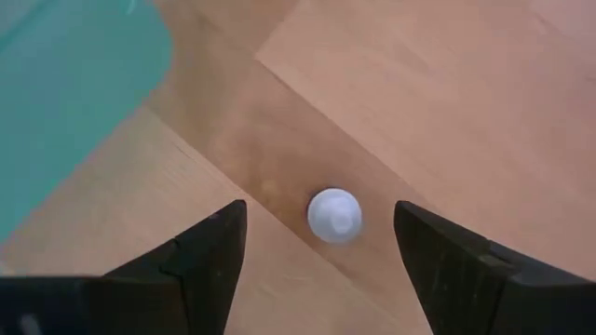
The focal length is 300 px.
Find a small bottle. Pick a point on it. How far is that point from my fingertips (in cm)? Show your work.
Where the fingertips would meet: pixel (327, 220), depth: about 10.9 cm
Small bottle: pixel (333, 214), depth: about 12.0 cm
Ahead = object depth - fingertip depth = 12.0 - 10.9 = 1.1 cm
Right of the fingertips: about 0.4 cm
Down from the fingertips: about 0.0 cm
Straight-line distance = sqrt(ahead^2 + right^2 + down^2) = sqrt(1.1^2 + 0.4^2 + 0.0^2) = 1.2 cm
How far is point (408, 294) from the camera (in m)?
0.131
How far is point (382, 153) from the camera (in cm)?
13.4
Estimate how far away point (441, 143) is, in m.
0.134
